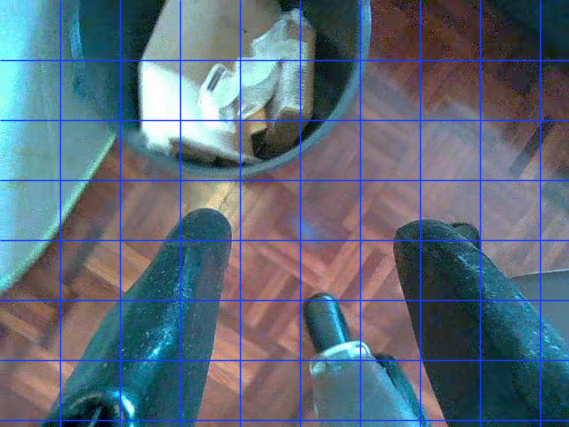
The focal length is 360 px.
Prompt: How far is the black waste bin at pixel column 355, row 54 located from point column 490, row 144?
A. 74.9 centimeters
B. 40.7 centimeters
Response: B.

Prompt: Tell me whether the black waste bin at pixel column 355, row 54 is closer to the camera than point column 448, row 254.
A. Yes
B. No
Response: B.

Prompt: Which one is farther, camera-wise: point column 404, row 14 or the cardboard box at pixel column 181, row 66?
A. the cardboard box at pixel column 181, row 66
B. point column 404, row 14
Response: B.

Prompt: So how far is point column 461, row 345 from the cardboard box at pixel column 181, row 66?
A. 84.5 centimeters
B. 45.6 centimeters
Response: B.

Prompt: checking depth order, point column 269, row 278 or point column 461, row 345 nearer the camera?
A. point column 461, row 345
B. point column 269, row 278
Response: A.

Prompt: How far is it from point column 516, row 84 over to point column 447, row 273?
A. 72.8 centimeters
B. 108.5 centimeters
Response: A.

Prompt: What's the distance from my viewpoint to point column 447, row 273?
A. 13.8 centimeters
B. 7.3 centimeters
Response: B.

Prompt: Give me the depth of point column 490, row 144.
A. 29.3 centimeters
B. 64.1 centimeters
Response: B.

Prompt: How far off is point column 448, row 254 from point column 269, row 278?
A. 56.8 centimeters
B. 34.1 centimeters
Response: A.

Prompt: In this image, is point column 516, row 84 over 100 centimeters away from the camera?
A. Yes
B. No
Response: B.

